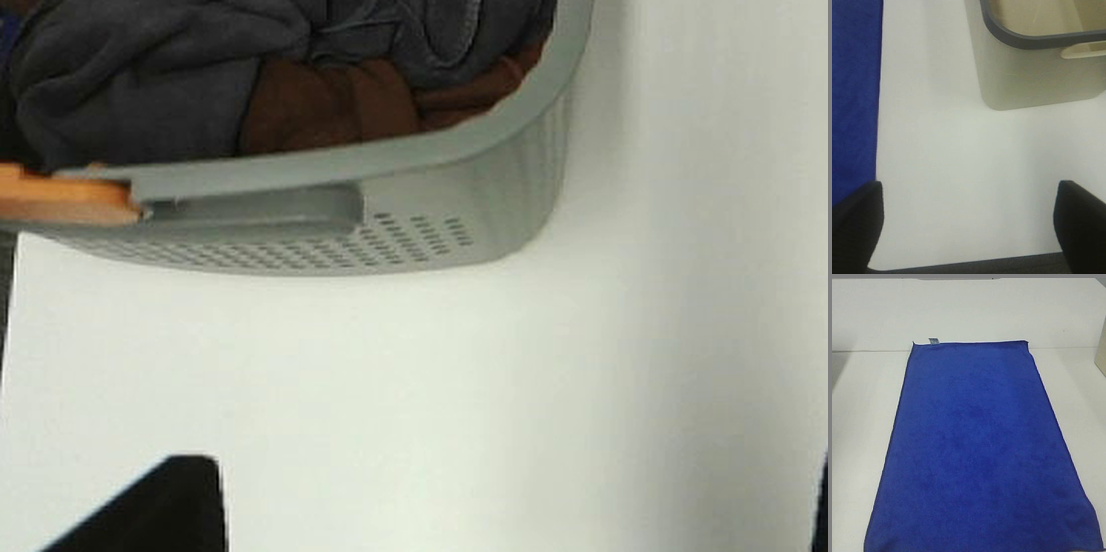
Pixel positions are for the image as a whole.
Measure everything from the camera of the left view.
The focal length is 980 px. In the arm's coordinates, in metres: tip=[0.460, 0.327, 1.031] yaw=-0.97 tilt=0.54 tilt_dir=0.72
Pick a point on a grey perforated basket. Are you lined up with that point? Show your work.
Grey perforated basket: pixel (461, 198)
Going straight down, the gripper lands at: (550, 460)
Error right in the picture ≈ -0.025 m
Error up in the picture ≈ 0.080 m
Picture right, in the arm's axes = (cos(yaw), sin(yaw)) = (cos(-0.97), sin(-0.97)) = (0.565, -0.825)
Picture up, in the arm's axes = (-sin(yaw), cos(yaw)) = (0.825, 0.565)
Move = error right × picture right + error up × picture up = -0.025 × (0.565, -0.825) + 0.080 × (0.825, 0.565) = (0.052, 0.066) m
New position = tip + move = (0.460, 0.327) + (0.052, 0.066) = (0.512, 0.393) m
Length of the move = √(0.052² + 0.066²) = 0.084 m
Lined up (within 0.02 m)? 0.084 ≥ 0.02, so no
